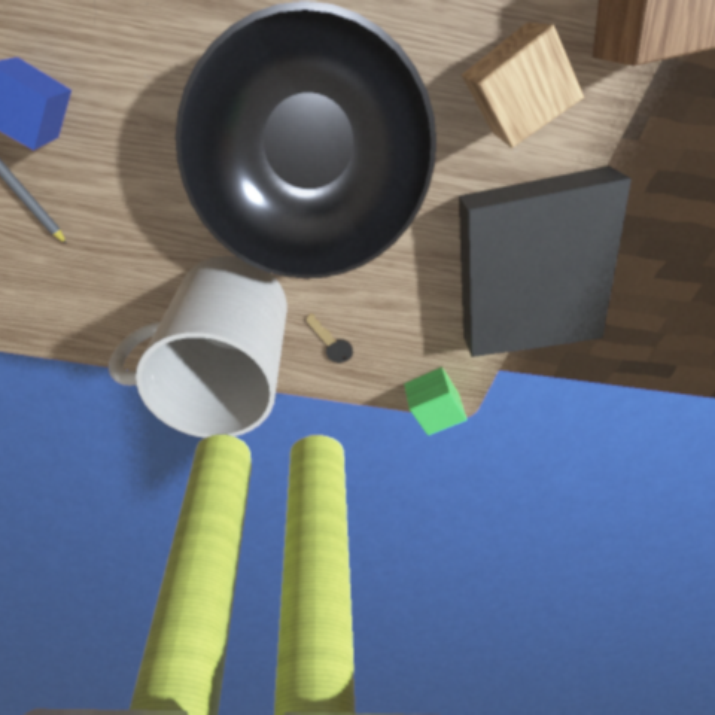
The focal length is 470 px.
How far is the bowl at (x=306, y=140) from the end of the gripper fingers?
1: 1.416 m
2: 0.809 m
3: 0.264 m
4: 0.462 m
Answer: 3
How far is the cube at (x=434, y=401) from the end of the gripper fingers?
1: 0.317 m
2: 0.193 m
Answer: 1
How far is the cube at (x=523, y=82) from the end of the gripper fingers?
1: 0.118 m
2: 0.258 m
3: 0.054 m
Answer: 2
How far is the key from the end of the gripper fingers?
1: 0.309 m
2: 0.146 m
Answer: 1
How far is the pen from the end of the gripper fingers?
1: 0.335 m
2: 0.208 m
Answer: 1
